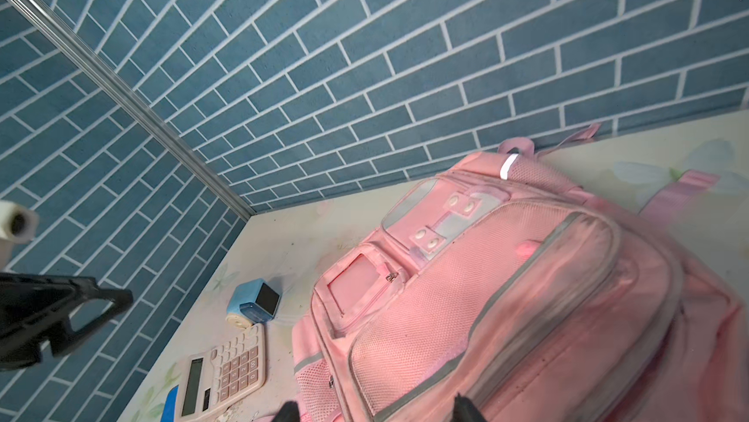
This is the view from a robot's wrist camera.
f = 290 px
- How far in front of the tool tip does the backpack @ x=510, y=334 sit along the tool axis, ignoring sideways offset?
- Approximately 8.5 cm
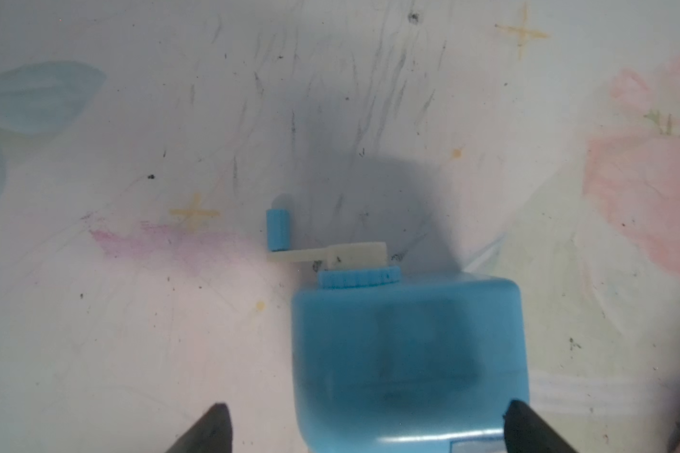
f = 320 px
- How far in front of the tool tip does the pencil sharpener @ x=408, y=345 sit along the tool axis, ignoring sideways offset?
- Approximately 2.1 cm
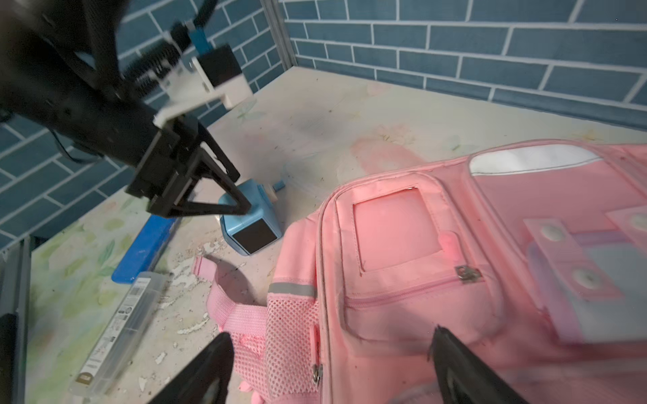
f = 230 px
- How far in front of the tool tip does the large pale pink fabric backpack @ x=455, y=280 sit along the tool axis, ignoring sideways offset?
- Approximately 6.6 cm
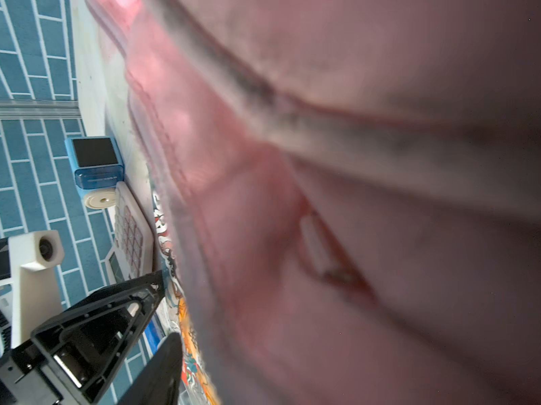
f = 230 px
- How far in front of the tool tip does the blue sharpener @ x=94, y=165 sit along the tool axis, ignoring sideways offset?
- Approximately 22.3 cm
